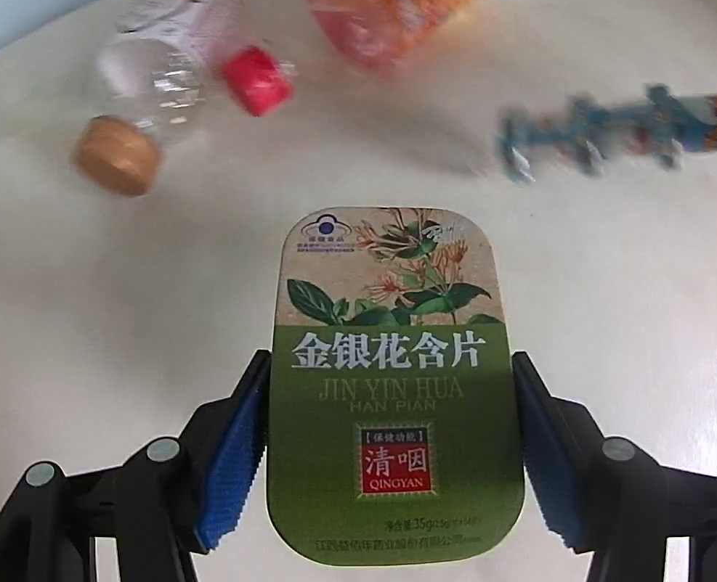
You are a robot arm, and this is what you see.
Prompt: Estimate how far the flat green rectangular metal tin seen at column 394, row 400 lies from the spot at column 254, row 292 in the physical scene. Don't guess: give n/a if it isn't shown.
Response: The actual distance between the spot at column 254, row 292 and the flat green rectangular metal tin seen at column 394, row 400 is close to 9.8 cm.

